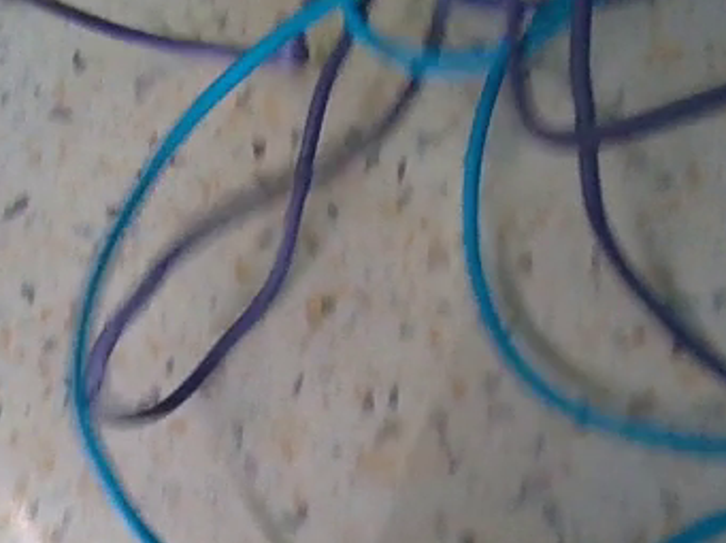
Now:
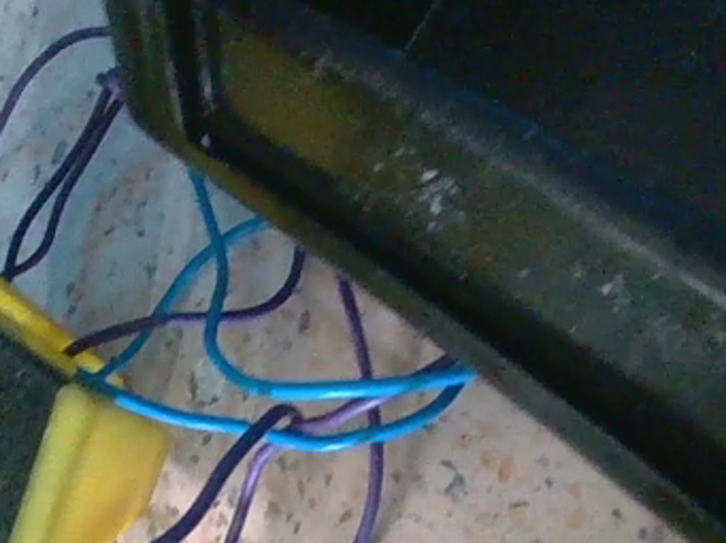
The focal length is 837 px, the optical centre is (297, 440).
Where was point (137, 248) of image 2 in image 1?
out of view
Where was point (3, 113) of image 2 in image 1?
out of view
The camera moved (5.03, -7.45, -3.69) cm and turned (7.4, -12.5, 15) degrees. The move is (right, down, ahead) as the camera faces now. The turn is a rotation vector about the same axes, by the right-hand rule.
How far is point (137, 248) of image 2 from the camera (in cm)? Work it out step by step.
Match in image 1: out of view, so can't triangulate
Depth ≈ 15.3 cm
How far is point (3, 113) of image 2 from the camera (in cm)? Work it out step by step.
Match in image 1: out of view, so can't triangulate
Depth ≈ 17.5 cm
